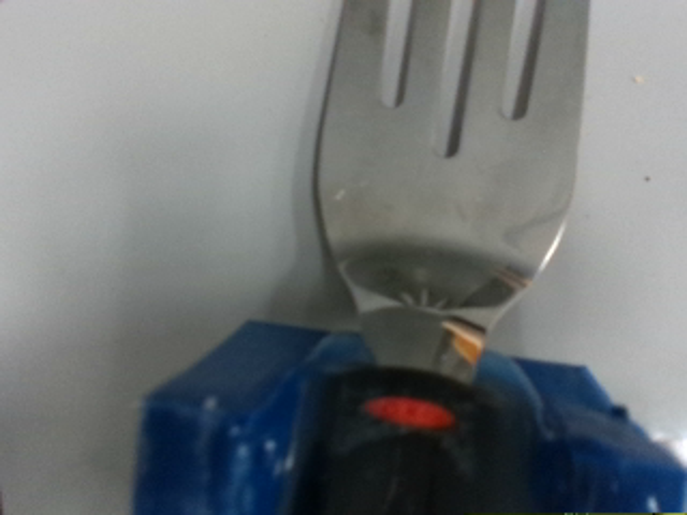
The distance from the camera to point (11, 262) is 4.5 inches.
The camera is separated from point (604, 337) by 4.2 inches.
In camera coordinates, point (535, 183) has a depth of 4.3 inches.
